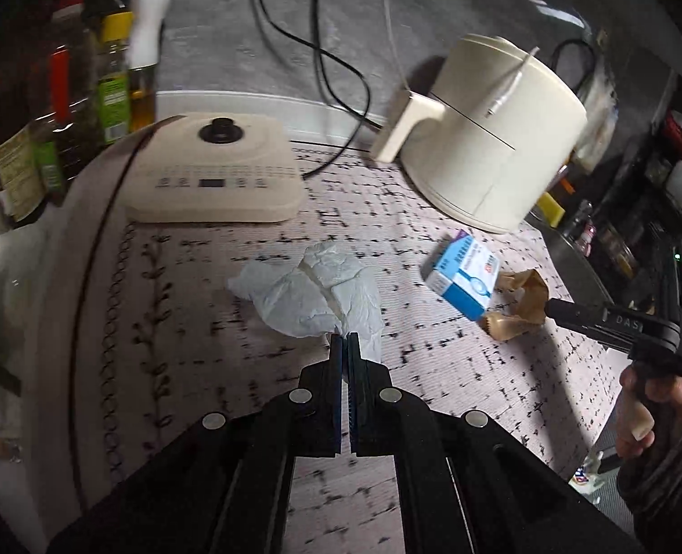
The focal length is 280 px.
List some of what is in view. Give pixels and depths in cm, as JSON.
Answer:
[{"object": "patterned mat", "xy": [184, 344], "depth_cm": 15.3}, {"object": "flat cream appliance", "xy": [215, 182], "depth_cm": 21.8}, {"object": "crumpled white tissue", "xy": [310, 294], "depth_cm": 13.9}]

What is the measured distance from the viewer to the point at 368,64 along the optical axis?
34.2 cm

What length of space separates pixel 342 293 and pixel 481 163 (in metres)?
0.27

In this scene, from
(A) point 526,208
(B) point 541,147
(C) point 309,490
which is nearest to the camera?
(C) point 309,490

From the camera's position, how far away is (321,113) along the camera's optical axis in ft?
1.26

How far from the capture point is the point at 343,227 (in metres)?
0.27

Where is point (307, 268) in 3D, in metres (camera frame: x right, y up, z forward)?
(-0.018, 0.005, 0.145)

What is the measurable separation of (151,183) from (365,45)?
0.36 meters

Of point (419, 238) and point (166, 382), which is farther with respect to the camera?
point (419, 238)

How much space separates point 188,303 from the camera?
171mm

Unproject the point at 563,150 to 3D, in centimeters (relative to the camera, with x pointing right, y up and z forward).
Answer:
(30.1, 16.9, 25.5)

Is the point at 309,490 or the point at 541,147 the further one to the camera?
the point at 541,147

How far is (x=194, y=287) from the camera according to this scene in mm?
180

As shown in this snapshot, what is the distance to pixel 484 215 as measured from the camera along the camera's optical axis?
336 mm

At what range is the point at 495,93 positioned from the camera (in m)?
0.23

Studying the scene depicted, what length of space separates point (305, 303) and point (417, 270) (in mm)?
160

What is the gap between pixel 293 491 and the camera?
0.390 feet

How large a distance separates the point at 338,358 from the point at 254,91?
406 millimetres
